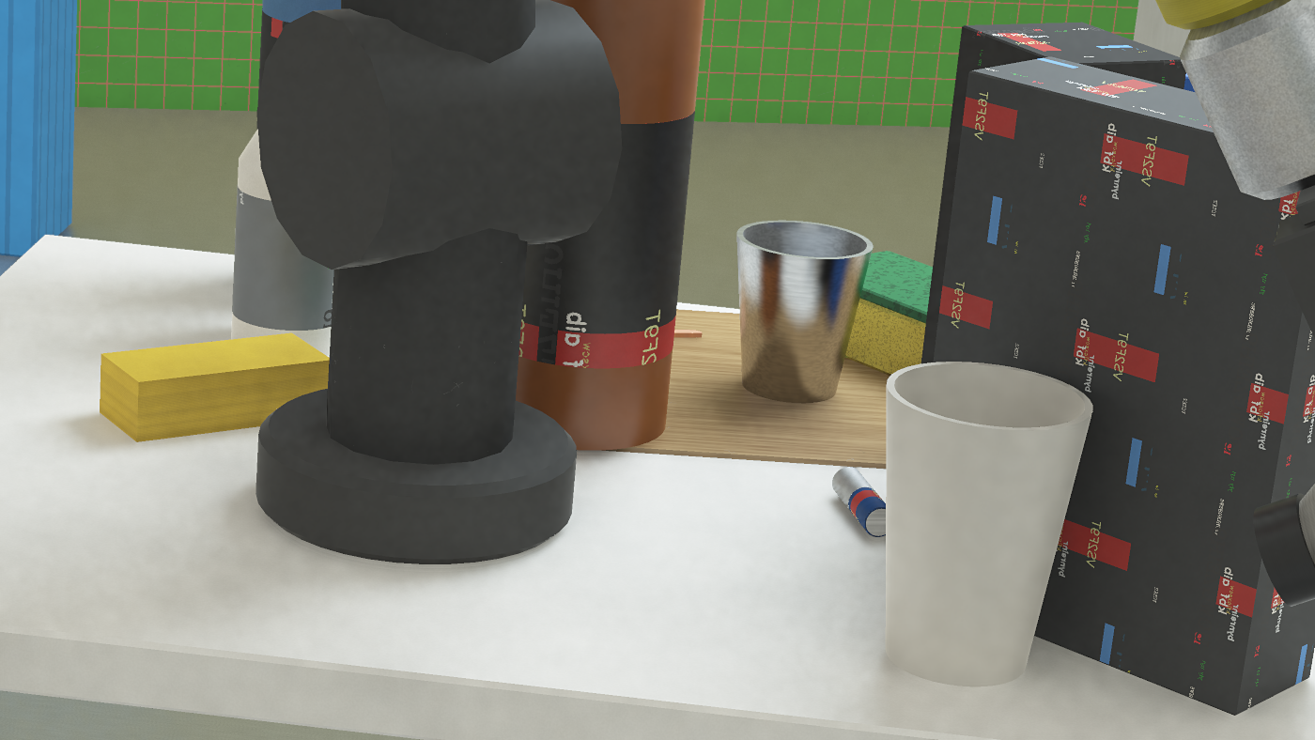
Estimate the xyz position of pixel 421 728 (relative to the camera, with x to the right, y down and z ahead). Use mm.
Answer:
(-90, 136, 1098)

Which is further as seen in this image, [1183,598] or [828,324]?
[828,324]

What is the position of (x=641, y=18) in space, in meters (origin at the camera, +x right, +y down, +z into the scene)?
(-0.007, -0.155, 1.273)

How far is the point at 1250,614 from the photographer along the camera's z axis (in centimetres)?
110.7

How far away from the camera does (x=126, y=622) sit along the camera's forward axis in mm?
1114

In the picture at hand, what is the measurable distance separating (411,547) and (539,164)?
0.166 meters

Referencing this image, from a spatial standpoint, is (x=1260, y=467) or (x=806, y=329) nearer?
(x=1260, y=467)

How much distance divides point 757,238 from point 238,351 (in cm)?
27.0

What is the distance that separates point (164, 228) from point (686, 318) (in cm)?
277.6

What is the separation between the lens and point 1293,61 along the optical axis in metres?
0.744

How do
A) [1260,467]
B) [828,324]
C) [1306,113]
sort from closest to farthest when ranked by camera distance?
[1306,113], [1260,467], [828,324]

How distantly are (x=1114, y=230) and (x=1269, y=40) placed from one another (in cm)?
37.4

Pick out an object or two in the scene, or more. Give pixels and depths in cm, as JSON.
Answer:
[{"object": "battery", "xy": [860, 500], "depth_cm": 127.6}, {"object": "box", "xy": [1165, 357], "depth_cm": 111.1}]

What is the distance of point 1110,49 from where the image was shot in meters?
1.249

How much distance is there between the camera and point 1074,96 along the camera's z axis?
112.0 centimetres

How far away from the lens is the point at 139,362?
1318 millimetres

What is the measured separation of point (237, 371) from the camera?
1.318 metres

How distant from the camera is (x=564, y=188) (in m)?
1.189
